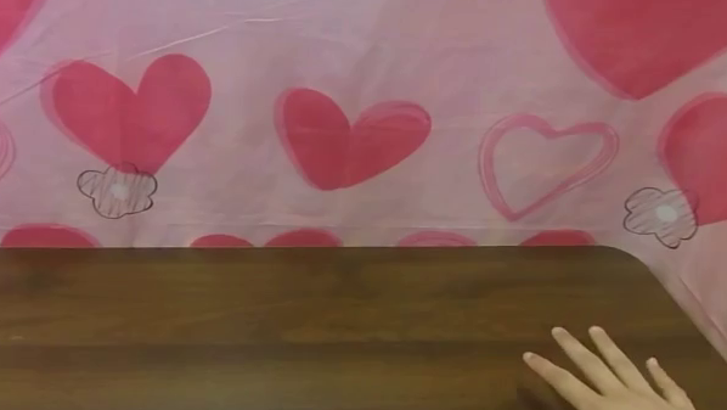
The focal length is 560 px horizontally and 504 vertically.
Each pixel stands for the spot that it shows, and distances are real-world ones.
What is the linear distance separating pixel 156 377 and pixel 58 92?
12.16 inches

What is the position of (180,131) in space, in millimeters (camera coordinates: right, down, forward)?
(-185, -82, 549)

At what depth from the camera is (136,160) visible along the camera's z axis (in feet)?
1.84

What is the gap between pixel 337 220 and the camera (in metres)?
0.67

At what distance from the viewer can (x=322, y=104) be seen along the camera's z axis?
1.777 ft

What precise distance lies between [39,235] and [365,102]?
40.4cm

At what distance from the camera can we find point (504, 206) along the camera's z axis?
69.4 centimetres

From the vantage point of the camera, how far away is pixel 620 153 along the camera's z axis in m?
0.65

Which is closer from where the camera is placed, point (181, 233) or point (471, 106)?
point (471, 106)

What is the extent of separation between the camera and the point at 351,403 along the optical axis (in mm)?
524

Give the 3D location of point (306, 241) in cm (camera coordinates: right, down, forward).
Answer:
(-7.0, 4.8, 68.0)

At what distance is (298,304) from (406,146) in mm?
221

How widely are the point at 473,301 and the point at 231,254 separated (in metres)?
0.29

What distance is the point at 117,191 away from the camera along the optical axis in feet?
1.90

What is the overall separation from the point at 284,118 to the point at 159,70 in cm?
13.0

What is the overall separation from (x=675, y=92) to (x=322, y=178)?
0.36 meters

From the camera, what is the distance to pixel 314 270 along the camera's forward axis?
660 mm

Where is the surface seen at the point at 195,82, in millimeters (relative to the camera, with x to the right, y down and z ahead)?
(-158, -128, 511)

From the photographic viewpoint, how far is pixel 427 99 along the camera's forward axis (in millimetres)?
552
